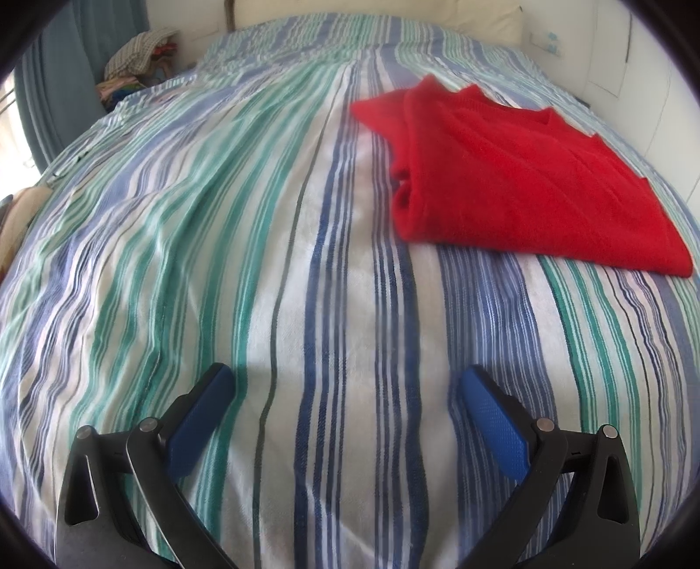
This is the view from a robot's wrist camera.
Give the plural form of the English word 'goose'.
Geese
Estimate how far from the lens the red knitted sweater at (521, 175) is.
5.4 in
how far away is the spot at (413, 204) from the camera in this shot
4.8 in
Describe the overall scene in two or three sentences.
A bed with a cover striped in blue, green and white fills most of the view, with a folded red cloth item lying on its right side. A cream headboard is at the far end, with a blue-grey curtain and a pile of fabrics at the upper left. Two dark gripper fingers with blue inner pads reach in from the bottom edge.
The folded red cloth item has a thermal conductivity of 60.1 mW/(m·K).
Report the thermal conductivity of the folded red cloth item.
60.1 mW/(m·K)
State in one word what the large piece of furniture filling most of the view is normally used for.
Sleeping
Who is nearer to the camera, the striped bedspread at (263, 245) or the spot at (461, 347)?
the spot at (461, 347)
